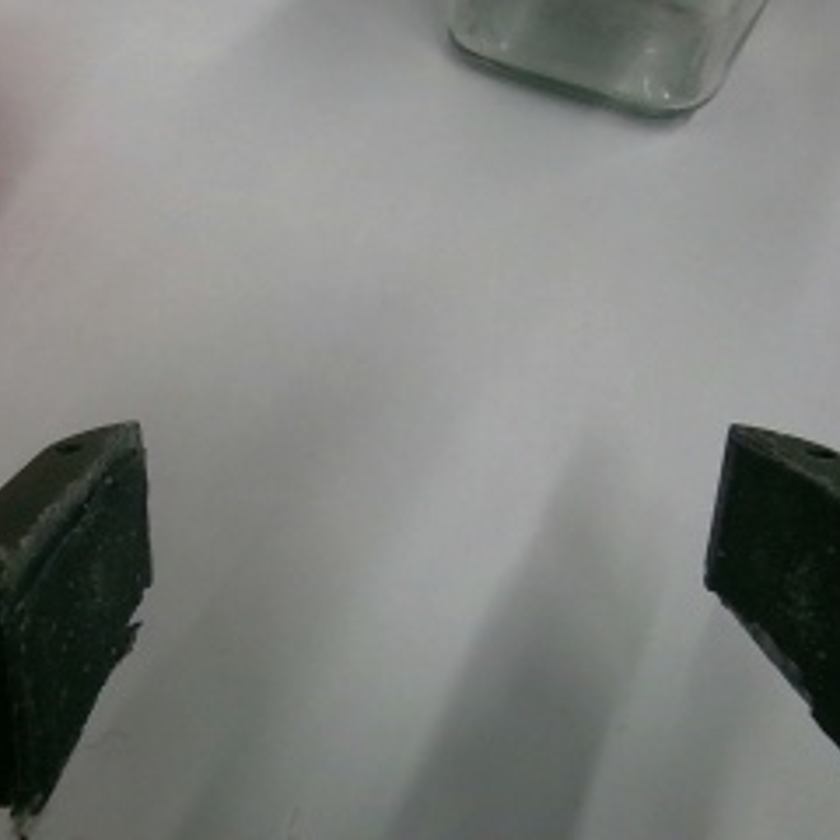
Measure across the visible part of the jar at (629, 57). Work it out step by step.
Physical size ≈ 6.6 cm
Endpoints: (477, 57), (733, 57)
Size in the image = 733 - 477 = 256 px
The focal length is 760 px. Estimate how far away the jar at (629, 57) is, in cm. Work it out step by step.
Depth = focal length * physical size / size in the image = 760 * 6.6 / 256 = 19.6 cm
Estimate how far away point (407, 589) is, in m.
0.125
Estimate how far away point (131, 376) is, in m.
0.140
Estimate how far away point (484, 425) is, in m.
0.143
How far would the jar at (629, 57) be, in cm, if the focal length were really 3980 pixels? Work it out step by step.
Depth = focal length * physical size / size in the image = 3980 * 6.6 / 256 = 102.6 cm
